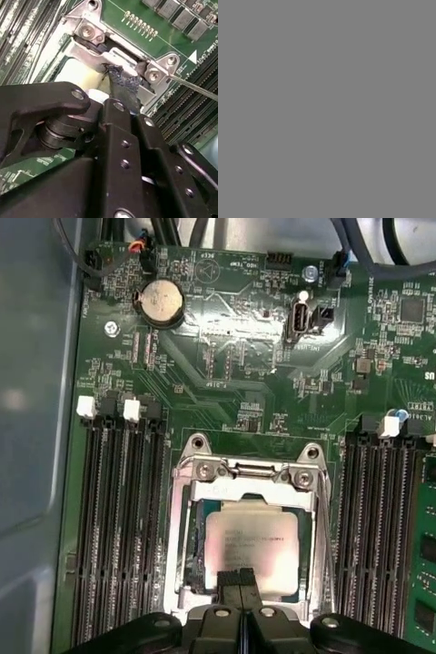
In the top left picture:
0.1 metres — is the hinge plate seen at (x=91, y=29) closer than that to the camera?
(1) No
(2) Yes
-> 1
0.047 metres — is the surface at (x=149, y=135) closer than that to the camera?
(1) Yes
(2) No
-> 2
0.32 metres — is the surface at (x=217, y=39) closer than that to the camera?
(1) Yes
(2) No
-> 1
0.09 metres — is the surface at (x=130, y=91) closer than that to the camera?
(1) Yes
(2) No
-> 2
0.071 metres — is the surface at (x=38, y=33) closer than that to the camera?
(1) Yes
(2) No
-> 2
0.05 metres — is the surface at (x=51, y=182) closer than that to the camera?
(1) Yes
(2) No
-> 2
